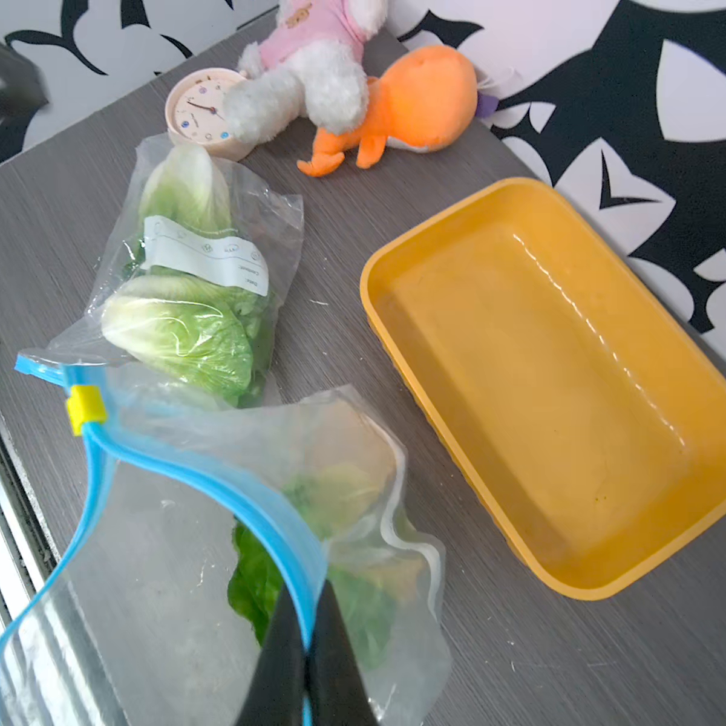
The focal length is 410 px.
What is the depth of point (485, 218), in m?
0.462
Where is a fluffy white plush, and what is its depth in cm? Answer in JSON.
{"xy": [316, 86], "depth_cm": 44.5}
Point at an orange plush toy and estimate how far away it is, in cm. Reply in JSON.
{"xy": [421, 107], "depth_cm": 46.1}
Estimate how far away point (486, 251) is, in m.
0.483
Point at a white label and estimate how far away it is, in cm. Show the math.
Pixel: (224, 261)
Opposite edges: (142, 240), (267, 268)
Size in the image = √((267 - 142)² + (268 - 240)²) = 128 px
Real size ≈ 12.3 cm
Depth = focal length × real size / size in the image = 410 × 12.3 / 128 = 39.4 cm
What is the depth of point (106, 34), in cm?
59.1
